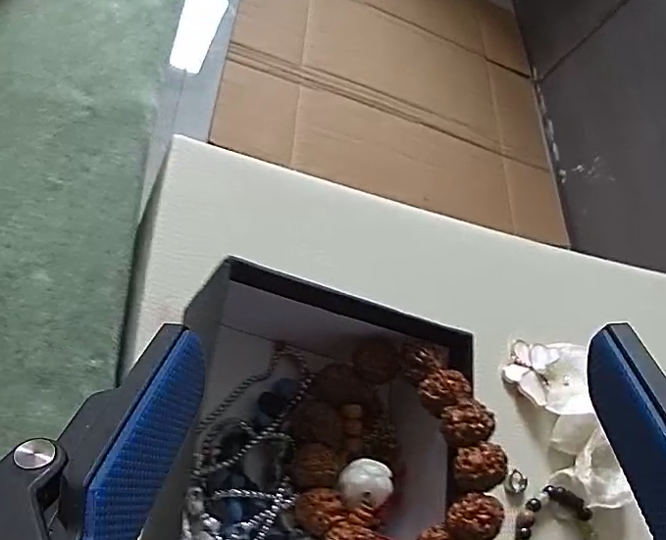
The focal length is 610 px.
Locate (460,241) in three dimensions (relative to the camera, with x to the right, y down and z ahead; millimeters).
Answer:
(72, -15, 335)

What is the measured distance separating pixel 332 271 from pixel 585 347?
6.60 inches

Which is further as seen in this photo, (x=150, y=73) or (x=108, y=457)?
(x=150, y=73)

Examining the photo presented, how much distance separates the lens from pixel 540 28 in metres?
1.254

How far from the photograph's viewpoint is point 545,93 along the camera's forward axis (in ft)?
3.969

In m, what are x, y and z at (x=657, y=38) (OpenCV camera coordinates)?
(0.594, -0.409, 0.929)

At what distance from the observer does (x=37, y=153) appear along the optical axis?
238 mm

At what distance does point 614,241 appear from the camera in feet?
3.190

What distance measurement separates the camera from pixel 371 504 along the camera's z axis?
208 millimetres

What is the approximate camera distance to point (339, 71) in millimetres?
997

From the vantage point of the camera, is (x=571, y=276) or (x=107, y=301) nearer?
(x=107, y=301)

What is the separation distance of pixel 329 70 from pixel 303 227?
76.7 cm

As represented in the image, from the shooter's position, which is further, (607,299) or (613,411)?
(607,299)

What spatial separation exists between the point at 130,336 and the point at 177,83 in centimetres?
68.1

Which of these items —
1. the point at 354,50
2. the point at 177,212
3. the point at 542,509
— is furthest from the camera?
the point at 354,50

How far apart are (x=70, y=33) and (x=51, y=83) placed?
34mm

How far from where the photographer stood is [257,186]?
288mm

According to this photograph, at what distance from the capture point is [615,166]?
0.995 metres

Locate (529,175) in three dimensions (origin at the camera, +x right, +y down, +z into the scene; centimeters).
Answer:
(37.7, -17.6, 110.8)

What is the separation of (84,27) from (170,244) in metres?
0.126

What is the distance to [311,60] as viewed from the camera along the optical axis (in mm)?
980

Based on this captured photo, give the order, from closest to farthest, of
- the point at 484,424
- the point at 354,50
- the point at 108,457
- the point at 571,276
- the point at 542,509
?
the point at 108,457 → the point at 484,424 → the point at 542,509 → the point at 571,276 → the point at 354,50

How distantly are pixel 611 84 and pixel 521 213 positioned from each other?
0.314 metres
